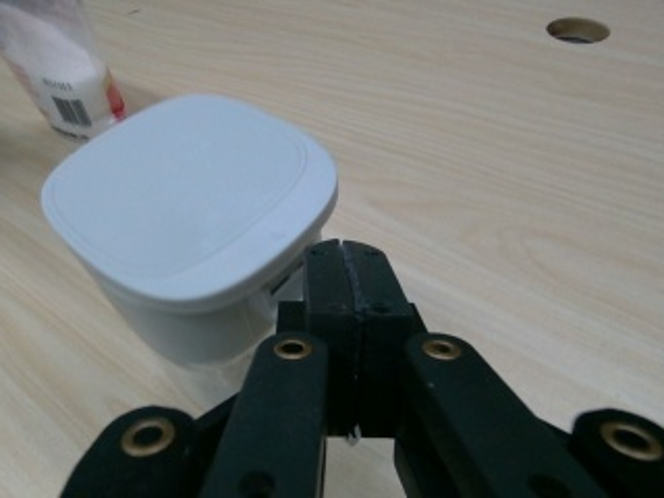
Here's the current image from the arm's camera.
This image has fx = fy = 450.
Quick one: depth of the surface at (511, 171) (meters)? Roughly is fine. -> 0.30 m
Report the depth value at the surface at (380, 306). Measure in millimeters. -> 82 mm
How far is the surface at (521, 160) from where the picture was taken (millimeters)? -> 301 mm
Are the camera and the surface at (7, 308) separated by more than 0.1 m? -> Yes
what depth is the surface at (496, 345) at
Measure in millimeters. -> 220 mm
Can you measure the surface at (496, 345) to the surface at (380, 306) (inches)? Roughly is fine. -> 6 in
